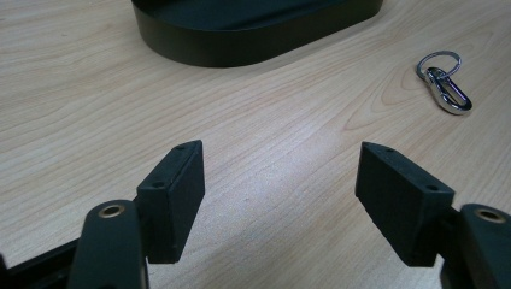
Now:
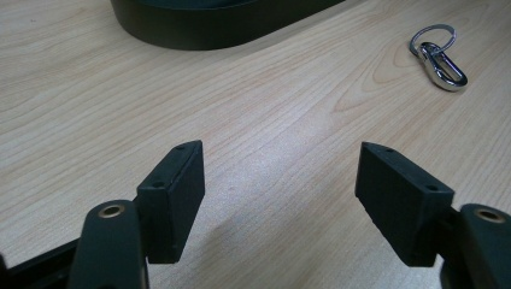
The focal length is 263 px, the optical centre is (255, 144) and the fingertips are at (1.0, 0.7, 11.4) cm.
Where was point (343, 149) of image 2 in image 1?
[353, 166]
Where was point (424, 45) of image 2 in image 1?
[430, 70]
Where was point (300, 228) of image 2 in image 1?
[312, 239]
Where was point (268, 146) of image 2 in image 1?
[281, 161]
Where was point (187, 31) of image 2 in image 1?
[207, 50]
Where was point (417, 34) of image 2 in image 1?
[424, 59]
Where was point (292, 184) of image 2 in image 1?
[304, 198]
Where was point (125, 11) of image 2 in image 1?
[148, 28]
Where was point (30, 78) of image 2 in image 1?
[61, 89]
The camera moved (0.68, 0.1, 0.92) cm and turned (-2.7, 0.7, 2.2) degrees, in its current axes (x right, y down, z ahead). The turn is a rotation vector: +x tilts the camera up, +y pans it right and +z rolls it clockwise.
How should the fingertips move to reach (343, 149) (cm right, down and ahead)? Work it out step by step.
In image 1: (353, 166)
Lens distortion: small
Corrected for the turn = (353, 166) rotated by (2.7, -0.7, -2.2) degrees = (350, 150)
Disparity in x = 350 - 343 = 7 px, too small to triangulate
Estimated depth ≈ 14.8 cm
Right of the camera = (x - centre x) · depth / focal length = (343 - 255) · 14.8 / 263 = 5.0 cm
Down from the camera = (y - centre y) · depth / focal length = (149 - 144) · 14.8 / 263 = 0.3 cm
Offset = (right, down, depth) - fingertips = (5.0, 0.3, 14.8) - (1.0, 0.7, 11.4) = (4.0, -0.4, 3.4) cm
Would the fingertips close on that exact spot? no
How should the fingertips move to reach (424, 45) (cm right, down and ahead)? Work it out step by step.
In image 1: (430, 70)
Lens distortion: small
Corrected for the turn = (430, 70) rotated by (2.7, -0.7, -2.2) degrees = (425, 50)
Disparity in y = 50 - 45 = 5 px, too small to triangulate
Estimated depth ≈ 19.9 cm
Right of the camera ≈ 13.0 cm
Down from the camera ≈ -7.7 cm
Offset = (right, down, depth) - fingertips = (13.0, -7.7, 19.9) - (1.0, 0.7, 11.4) = (12.0, -8.4, 8.5) cm
Would the fingertips close on that exact spot? no
